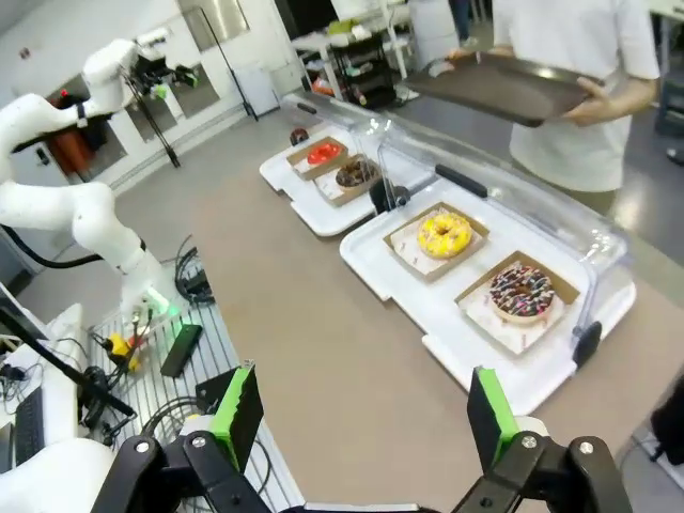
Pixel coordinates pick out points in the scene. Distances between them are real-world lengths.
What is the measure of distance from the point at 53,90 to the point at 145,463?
460.4 centimetres

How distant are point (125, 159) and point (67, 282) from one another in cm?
161.0

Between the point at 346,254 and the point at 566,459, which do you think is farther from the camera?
the point at 346,254

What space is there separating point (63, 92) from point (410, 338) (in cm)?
441.8

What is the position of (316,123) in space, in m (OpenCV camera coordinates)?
(-0.089, -0.482, 1.254)

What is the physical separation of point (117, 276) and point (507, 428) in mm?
3209

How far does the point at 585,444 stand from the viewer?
3.17 inches

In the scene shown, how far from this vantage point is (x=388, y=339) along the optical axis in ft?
1.90

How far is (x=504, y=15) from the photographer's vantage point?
2.368ft

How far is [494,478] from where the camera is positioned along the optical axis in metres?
0.07

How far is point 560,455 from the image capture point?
8.3cm

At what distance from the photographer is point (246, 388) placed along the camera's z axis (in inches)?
4.93

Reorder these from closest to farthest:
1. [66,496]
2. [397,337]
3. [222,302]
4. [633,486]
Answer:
[66,496]
[397,337]
[222,302]
[633,486]

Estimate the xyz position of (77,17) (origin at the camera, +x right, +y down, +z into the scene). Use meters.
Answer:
(-2.763, -2.581, 2.715)

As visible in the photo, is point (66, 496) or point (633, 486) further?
point (633, 486)

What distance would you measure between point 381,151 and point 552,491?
0.62 metres

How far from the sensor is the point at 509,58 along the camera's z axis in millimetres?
748

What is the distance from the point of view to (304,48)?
3221 mm

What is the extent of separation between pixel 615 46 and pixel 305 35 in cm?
396.3

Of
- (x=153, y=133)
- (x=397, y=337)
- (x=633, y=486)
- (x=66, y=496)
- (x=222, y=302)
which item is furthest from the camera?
(x=153, y=133)

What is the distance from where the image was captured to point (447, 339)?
21.17 inches

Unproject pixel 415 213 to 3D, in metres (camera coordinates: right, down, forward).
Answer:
(0.141, -0.103, 0.746)

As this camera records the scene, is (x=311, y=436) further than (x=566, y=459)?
Yes
